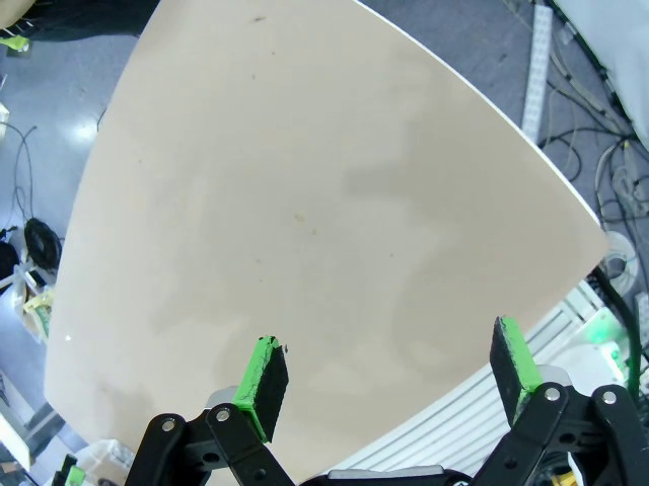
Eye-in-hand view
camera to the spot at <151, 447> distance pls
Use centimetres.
8.1
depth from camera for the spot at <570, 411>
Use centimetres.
7.6
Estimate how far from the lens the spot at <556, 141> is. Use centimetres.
90.6
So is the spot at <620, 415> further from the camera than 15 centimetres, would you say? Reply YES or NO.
NO
